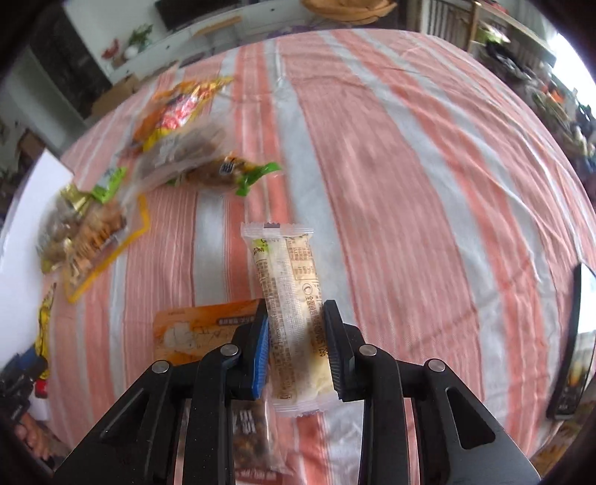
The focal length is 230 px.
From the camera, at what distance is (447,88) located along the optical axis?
18.2cm

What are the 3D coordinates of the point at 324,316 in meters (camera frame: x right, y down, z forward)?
(0.014, 0.031, 0.103)

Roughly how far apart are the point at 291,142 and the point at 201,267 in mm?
120

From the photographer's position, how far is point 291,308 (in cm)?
10.5

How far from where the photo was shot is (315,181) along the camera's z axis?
0.155m

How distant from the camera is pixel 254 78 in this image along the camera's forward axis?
234 mm

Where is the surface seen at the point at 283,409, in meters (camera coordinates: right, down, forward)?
(-0.006, 0.084, 0.099)

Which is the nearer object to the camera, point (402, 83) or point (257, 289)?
point (257, 289)

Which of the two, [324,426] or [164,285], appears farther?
[164,285]

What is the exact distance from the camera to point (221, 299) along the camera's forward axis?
0.442 feet

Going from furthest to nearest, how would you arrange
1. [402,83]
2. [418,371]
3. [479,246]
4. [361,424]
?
[402,83] > [479,246] > [361,424] > [418,371]

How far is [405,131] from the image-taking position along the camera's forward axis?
0.161m

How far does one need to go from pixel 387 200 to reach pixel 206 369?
0.454 feet

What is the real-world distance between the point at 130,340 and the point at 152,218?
0.344ft

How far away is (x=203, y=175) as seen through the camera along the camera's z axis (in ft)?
0.464

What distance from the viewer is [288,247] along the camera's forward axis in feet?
0.374

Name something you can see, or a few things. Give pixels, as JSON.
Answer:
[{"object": "clear wrapper", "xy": [290, 295]}, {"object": "phone", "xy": [574, 347]}, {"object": "orange packet", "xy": [200, 328]}, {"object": "dark snack bag", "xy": [253, 429]}]

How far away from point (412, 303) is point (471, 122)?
0.202m
